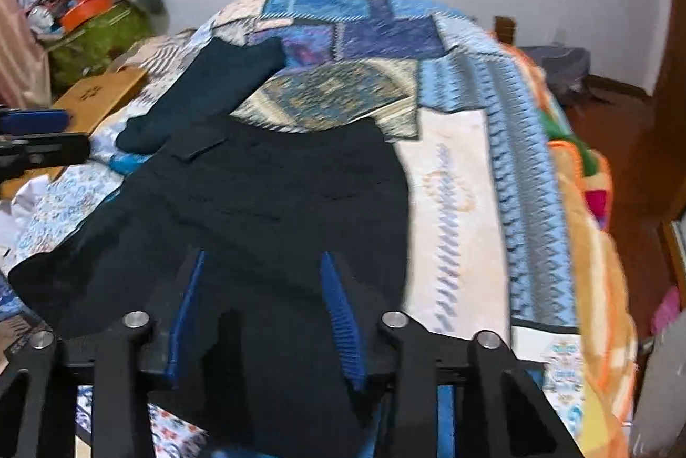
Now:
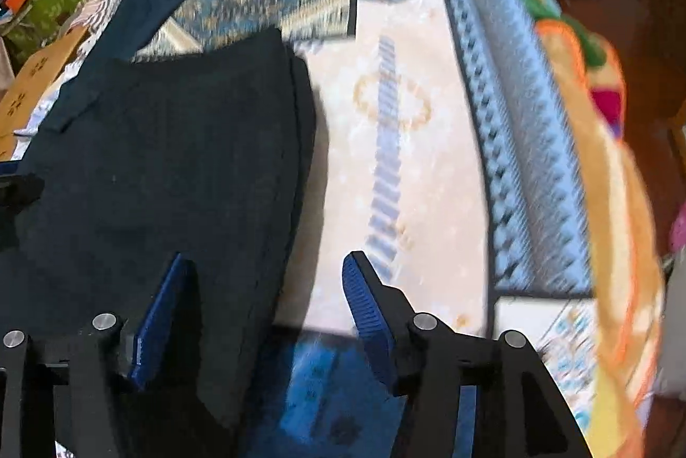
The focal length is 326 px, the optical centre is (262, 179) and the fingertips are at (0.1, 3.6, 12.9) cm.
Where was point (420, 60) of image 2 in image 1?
[466, 164]
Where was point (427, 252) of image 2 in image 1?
[470, 291]
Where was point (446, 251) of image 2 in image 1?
[481, 293]
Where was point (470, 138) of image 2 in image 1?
[497, 222]
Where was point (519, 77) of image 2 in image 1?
[533, 181]
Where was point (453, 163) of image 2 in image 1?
[486, 237]
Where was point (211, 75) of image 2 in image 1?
[320, 148]
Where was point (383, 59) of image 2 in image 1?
[441, 160]
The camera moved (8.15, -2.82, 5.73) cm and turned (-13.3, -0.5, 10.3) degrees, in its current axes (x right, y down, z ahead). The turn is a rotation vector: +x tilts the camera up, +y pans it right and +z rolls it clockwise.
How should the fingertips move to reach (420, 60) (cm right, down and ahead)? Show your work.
Same point in image 1: (466, 164)
Lens distortion: too large to triangulate
Depth ≈ 22.3 cm
Right of the camera ≈ 12.5 cm
Down from the camera ≈ -9.4 cm
From the fingertips = (right, down, depth) − fingertips = (12.5, -9.4, 22.3) − (0.1, 3.6, 12.9) = (12.4, -13.0, 9.4) cm
If I closed now, would that point be between the fingertips? no
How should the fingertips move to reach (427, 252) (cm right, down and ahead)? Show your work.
Same point in image 1: (470, 291)
Lens distortion: too large to triangulate
Depth ≈ 13.9 cm
Right of the camera ≈ 7.9 cm
Down from the camera ≈ 3.5 cm
From the fingertips = (right, down, depth) − fingertips = (7.9, 3.5, 13.9) − (0.1, 3.6, 12.9) = (7.8, -0.1, 1.0) cm
If I closed now, would that point be between the fingertips? no
